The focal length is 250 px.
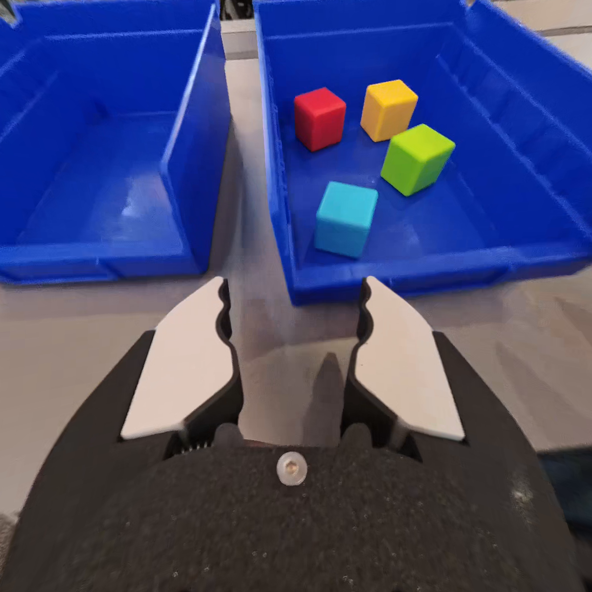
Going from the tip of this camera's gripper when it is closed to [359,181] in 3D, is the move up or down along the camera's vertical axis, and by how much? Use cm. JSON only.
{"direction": "up", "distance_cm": 11.3}

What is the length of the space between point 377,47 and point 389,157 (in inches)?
5.50

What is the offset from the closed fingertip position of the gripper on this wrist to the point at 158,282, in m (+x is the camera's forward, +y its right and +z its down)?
(0.071, -0.117, -0.002)

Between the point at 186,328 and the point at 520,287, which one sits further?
the point at 520,287

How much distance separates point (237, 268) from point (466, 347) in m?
0.19

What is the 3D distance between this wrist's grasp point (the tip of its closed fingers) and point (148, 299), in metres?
0.14

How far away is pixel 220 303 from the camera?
102mm

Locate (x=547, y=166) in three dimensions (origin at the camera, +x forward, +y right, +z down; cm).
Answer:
(18.3, 18.5, -9.5)

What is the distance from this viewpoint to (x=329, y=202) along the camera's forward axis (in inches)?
7.54

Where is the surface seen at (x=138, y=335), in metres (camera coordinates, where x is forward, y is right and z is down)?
(0.192, -0.122, 0.030)

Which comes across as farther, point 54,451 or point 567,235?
point 567,235

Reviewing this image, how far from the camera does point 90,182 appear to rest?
0.894 ft

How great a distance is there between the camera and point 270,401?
16.8 cm

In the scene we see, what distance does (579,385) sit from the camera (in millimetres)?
168

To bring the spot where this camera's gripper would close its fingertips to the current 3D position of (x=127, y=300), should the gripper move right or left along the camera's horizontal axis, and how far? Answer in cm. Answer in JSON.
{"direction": "left", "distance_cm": 13.8}

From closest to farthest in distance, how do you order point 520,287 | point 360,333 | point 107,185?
1. point 360,333
2. point 520,287
3. point 107,185

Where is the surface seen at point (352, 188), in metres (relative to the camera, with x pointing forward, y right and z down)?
(0.198, 0.045, -0.086)

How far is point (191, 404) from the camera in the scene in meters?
0.07

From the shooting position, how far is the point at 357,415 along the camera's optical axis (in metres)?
0.07

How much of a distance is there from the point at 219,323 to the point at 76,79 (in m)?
0.42

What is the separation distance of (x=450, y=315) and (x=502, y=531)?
0.17 metres

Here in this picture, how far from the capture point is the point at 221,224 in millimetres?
244

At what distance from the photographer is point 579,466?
0.23 metres

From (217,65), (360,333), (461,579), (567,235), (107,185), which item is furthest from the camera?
(107,185)

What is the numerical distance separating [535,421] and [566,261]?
0.341 feet

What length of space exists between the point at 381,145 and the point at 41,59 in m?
0.39

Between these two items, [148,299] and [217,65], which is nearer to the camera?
[148,299]
